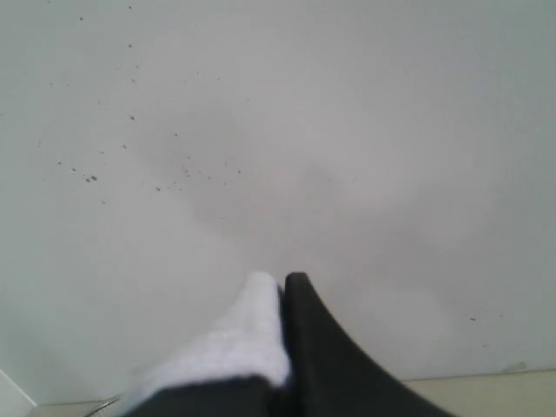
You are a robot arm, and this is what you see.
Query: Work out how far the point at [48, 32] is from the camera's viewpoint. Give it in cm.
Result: Roughly 35.3 centimeters from the viewpoint.
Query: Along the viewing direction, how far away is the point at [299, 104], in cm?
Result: Maybe 31.3 centimeters.
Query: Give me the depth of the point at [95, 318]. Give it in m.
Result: Roughly 0.557 meters.
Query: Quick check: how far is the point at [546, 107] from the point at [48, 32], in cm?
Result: roughly 37.0 centimeters
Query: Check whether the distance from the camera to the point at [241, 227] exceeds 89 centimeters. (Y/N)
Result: N
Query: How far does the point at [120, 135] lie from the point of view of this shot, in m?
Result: Maybe 0.385 meters.
